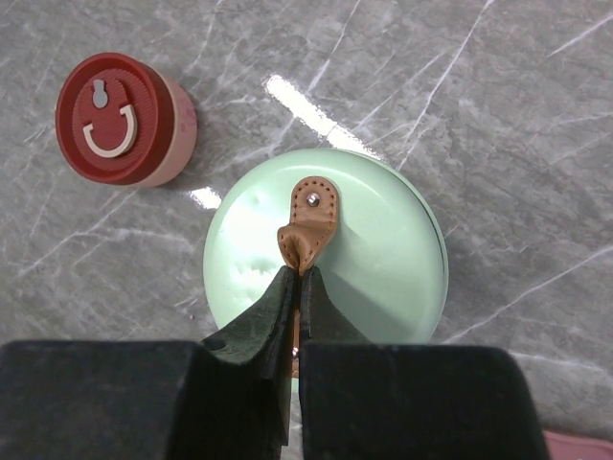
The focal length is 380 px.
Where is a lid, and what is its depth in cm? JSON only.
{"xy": [113, 110], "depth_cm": 33.1}
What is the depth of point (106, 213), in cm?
41.4
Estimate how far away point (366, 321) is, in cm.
14.7
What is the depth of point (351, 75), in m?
0.33
